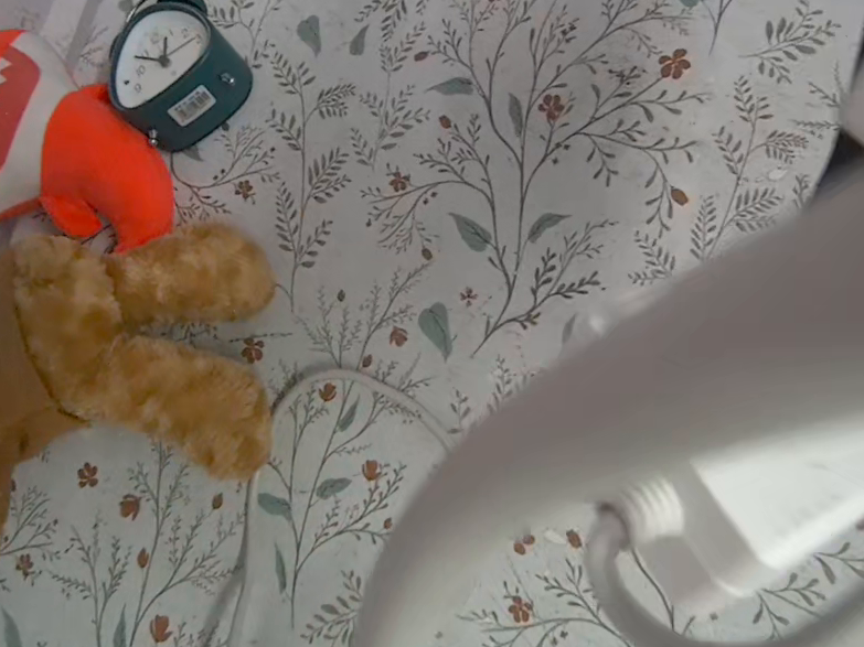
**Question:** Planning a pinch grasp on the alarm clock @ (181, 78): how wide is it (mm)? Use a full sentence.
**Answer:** Measured across, the alarm clock @ (181, 78) comes to 86 millimetres.

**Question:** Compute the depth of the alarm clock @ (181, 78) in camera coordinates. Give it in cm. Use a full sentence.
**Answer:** In this image, the depth of the alarm clock @ (181, 78) is roughly 49.3 centimetres.

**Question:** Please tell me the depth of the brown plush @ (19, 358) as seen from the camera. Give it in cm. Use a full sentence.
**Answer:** The brown plush @ (19, 358) lies at roughly 42.6 centimetres from the camera.

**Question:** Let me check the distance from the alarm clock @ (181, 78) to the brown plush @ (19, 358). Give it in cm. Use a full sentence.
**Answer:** Taking depth into account, the alarm clock @ (181, 78) and the brown plush @ (19, 358) are 19.4 centimetres apart.

